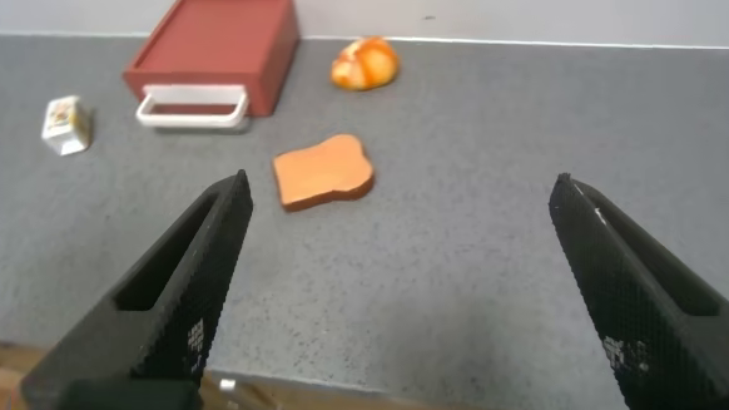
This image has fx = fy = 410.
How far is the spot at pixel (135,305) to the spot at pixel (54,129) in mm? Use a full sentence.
The spot at pixel (135,305) and the spot at pixel (54,129) are 631 mm apart.
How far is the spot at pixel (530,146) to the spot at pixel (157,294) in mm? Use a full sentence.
The spot at pixel (530,146) and the spot at pixel (157,294) are 530 mm apart.
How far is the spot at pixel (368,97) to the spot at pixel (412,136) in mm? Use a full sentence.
The spot at pixel (368,97) and the spot at pixel (412,136) are 106 mm apart.
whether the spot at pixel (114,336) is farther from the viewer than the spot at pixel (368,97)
No.
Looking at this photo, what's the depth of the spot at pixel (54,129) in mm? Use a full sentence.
The spot at pixel (54,129) lies at roughly 561 mm from the camera.
